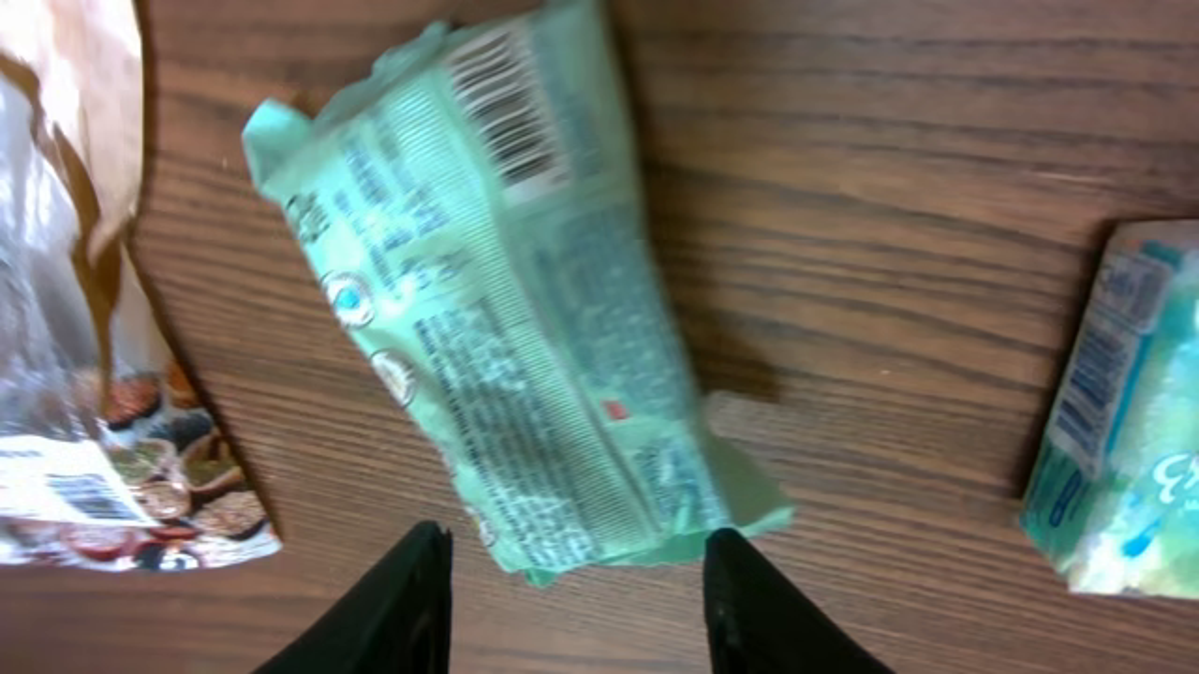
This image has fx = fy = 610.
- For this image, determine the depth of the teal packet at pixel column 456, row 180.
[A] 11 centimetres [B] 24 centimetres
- A
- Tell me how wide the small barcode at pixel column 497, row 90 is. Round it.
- 1 centimetre
